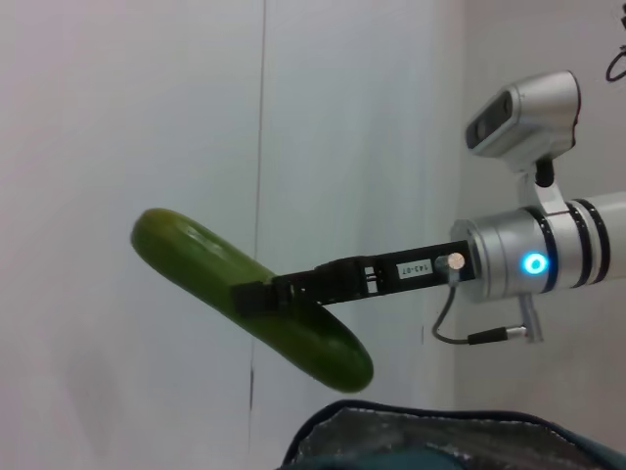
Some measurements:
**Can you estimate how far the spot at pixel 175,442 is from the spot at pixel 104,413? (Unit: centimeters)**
Roughly 10.0 cm.

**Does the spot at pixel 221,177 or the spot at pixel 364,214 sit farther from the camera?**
The spot at pixel 364,214.

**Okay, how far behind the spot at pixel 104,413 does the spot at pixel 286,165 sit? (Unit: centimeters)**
Roughly 24.9 cm.

